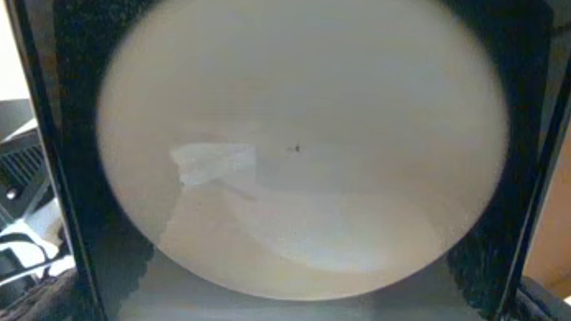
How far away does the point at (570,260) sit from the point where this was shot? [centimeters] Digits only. 94.8
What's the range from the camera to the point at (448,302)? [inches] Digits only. 3.7
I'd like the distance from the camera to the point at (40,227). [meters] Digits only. 0.486
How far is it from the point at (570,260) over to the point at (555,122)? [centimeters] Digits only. 100.9
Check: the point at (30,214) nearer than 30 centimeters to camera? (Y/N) N
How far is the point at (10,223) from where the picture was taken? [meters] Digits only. 0.450
